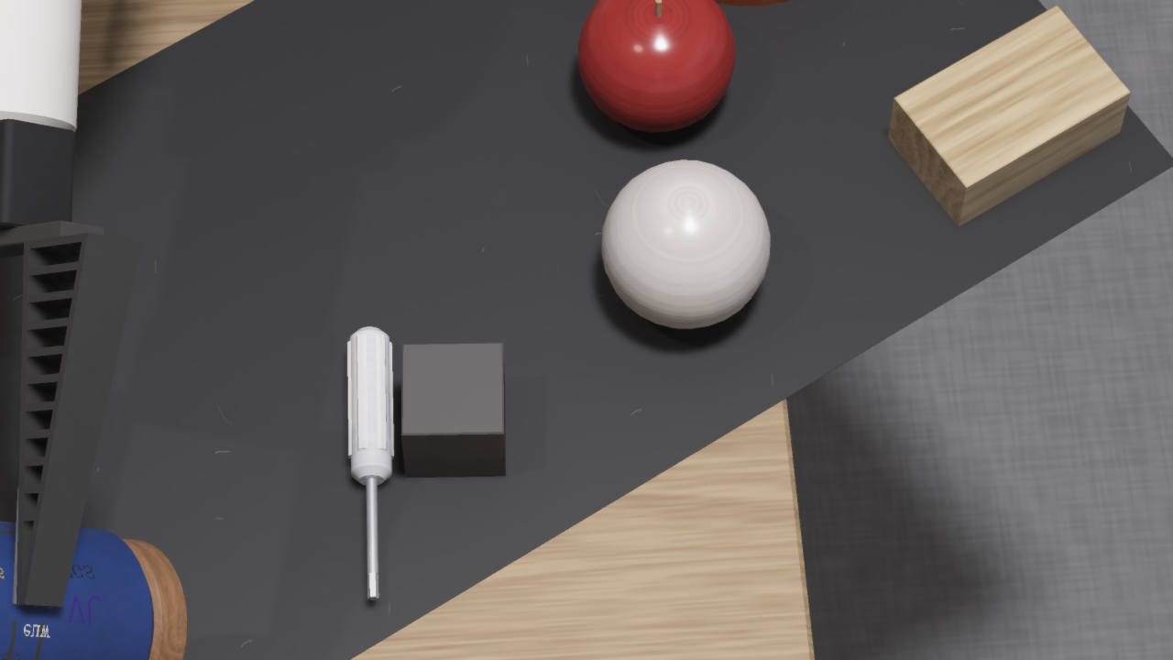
Prompt: Exceeds 0.04 m in width: the block at (1007, 115)?
A. Yes B. No
Response: A

Prompt: is the ball over 0.2 m wide
A. Yes B. No
Response: B

Prompt: From end to end, how long is the block at (1007, 115), in metres? No need to be exact.
Response: 0.1 m

